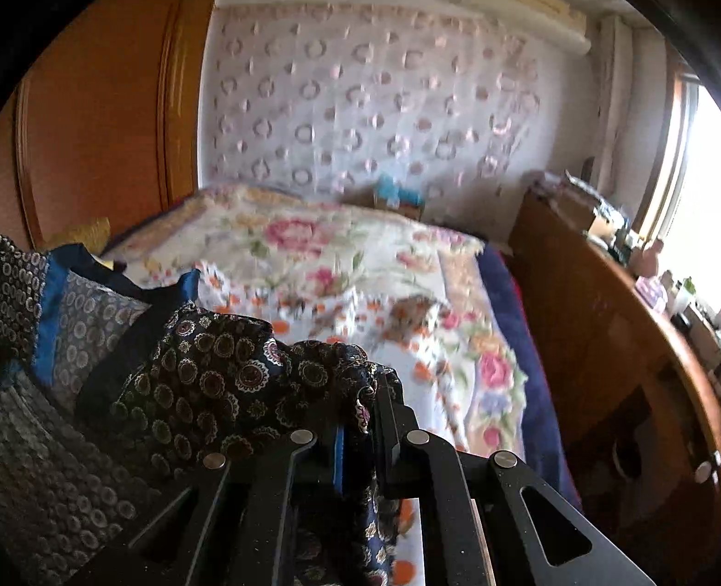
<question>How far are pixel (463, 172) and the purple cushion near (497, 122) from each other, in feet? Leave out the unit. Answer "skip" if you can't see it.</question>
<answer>skip</answer>
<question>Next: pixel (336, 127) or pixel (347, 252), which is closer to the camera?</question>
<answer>pixel (347, 252)</answer>
